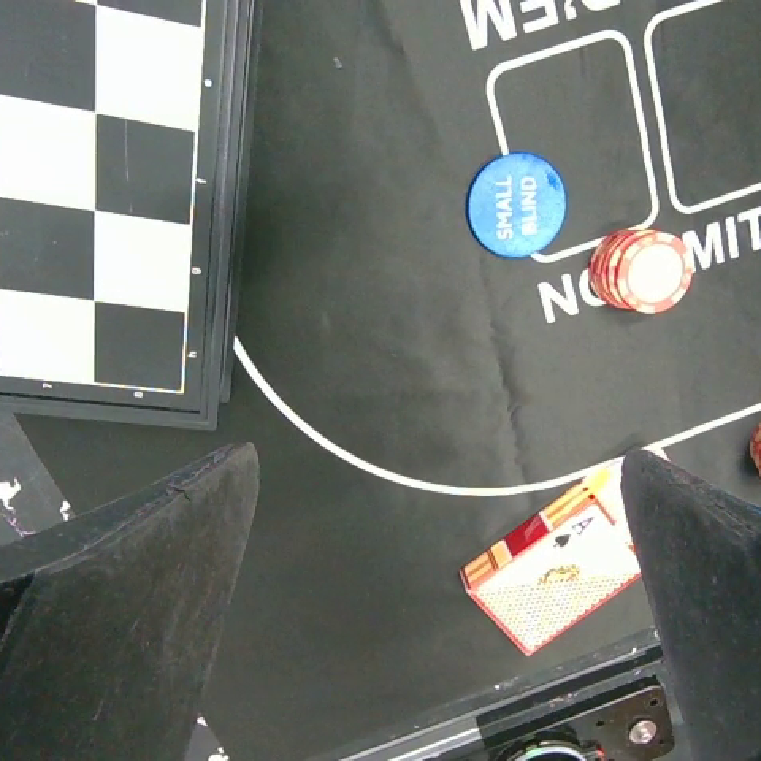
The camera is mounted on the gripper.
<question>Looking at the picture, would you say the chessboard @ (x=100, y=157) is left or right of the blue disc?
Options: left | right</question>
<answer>left</answer>
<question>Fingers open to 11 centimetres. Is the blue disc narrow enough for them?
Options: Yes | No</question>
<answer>Yes</answer>
